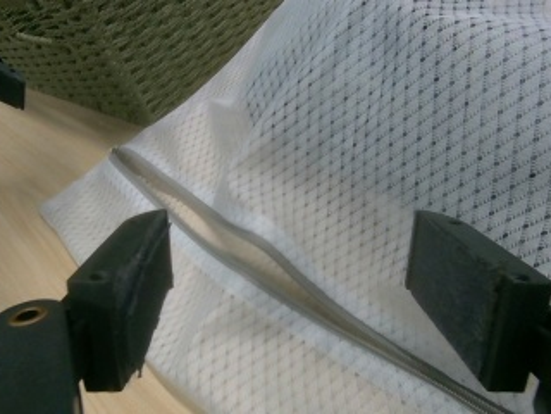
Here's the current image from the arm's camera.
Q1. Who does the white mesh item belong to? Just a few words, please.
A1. Can't tell from the photo.

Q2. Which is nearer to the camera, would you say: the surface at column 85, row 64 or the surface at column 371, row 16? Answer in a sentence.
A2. It looks like the surface at column 371, row 16 is nearer.

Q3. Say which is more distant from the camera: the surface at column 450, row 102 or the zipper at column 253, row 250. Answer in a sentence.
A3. That's the zipper at column 253, row 250.

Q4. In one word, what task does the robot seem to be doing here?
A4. Laundry

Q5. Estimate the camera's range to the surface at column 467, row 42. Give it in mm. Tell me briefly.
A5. About 169 millimeters from the camera.

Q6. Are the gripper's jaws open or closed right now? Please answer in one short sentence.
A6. The gripper is open.

